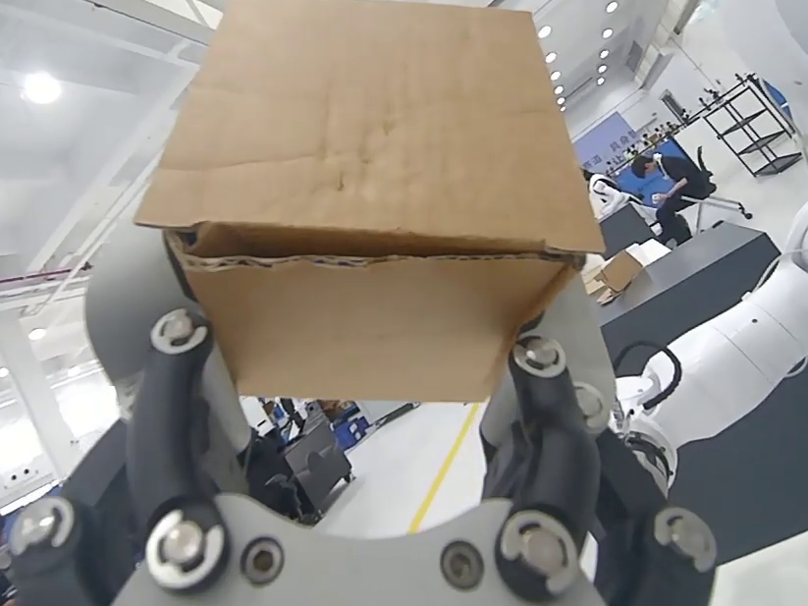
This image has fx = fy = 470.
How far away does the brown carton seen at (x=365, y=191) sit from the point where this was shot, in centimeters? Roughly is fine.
8
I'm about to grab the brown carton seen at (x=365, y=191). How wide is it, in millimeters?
79
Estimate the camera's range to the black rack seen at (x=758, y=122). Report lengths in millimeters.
5429
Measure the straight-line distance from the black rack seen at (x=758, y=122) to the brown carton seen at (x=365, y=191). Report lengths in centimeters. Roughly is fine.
731
